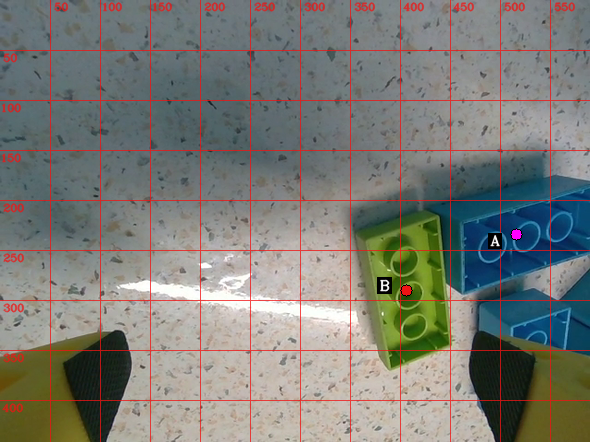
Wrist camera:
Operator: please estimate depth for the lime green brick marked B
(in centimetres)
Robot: About 15.2 cm.
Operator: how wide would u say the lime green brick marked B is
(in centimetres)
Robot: The lime green brick marked B: about 3.3 cm.
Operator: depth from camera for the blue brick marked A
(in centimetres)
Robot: About 14.6 cm from the camera.
